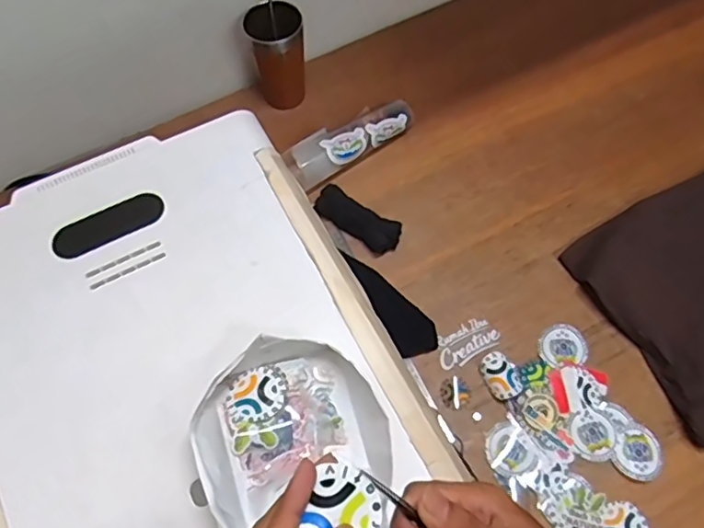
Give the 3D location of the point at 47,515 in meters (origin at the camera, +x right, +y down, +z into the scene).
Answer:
(-0.266, 0.220, 0.522)

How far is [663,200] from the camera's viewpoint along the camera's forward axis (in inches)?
33.67

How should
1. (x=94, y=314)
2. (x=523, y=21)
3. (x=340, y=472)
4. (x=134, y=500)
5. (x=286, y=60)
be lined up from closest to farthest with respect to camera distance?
(x=340, y=472) → (x=134, y=500) → (x=94, y=314) → (x=286, y=60) → (x=523, y=21)

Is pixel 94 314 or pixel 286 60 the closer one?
pixel 94 314

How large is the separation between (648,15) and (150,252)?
3.041ft

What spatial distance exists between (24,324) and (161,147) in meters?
0.245

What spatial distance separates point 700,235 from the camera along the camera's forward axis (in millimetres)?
833

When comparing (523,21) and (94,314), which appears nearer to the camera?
(94,314)

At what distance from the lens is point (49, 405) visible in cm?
56.2

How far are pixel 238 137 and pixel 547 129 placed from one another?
0.479 m

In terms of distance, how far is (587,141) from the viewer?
2.967 ft

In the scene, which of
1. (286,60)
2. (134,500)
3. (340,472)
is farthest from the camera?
(286,60)

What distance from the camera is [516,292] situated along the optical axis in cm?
80.4

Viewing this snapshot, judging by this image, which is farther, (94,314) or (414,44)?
(414,44)

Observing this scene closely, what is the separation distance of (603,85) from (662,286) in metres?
0.341

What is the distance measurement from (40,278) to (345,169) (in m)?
0.445

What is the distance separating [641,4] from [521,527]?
39.33 inches

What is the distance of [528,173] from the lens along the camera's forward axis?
0.876m

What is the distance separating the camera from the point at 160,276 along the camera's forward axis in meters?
0.625

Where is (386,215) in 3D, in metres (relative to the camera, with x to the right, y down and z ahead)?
(0.048, -0.068, 0.839)

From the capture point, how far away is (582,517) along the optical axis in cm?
67.0

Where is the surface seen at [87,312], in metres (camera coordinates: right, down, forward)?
(-0.268, 0.049, 0.605)

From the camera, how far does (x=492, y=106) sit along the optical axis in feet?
3.029
